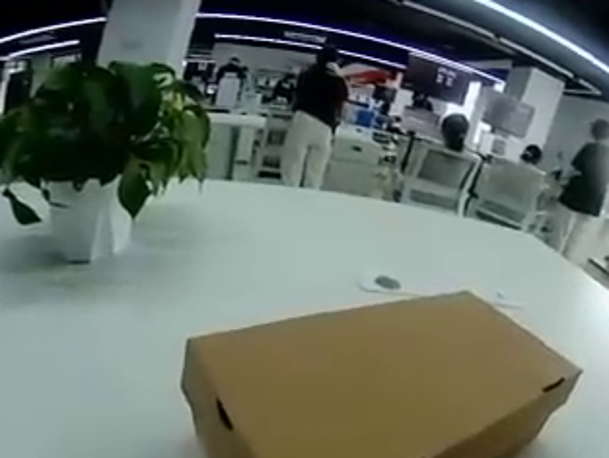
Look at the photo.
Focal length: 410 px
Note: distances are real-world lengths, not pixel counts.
(1) How far is the point at (329, 176) located from the point at (528, 318)?
Solution: 2.62 metres.
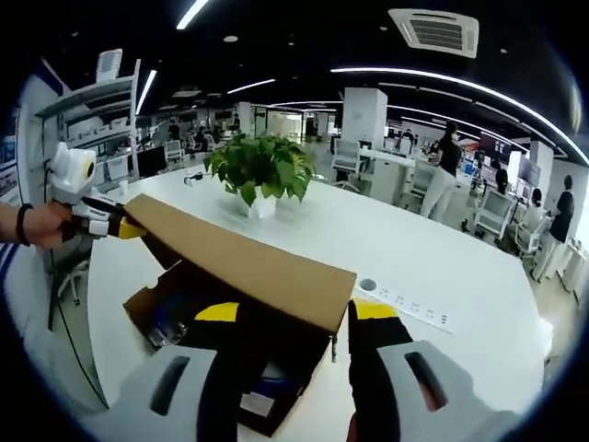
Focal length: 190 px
(2) How far is the point at (158, 196) located from the point at (436, 217)?
Solution: 2.99 metres.
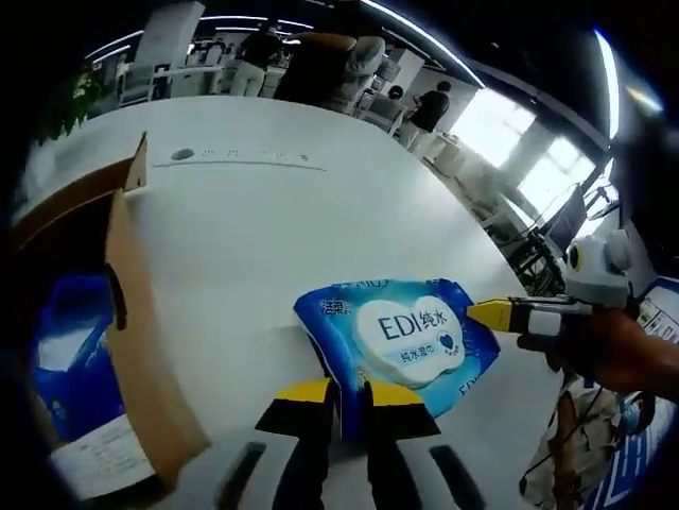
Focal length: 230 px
(3) How far is the point at (432, 379) located from the point at (372, 107)?
Solution: 2.86 metres.
